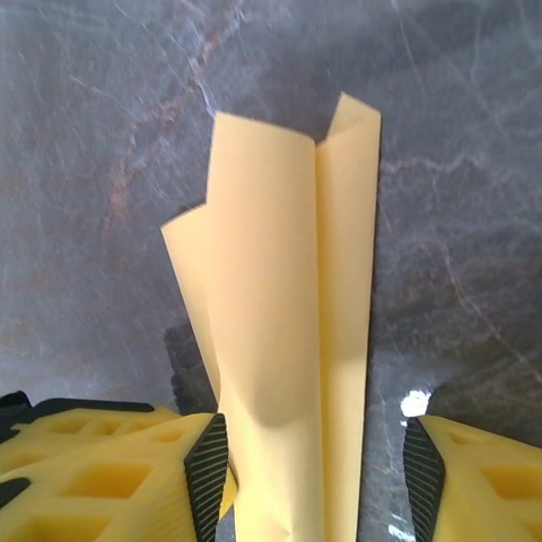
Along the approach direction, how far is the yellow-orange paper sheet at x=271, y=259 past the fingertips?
2 cm in the pointing direction.
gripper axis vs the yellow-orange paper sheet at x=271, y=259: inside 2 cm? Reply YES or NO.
NO
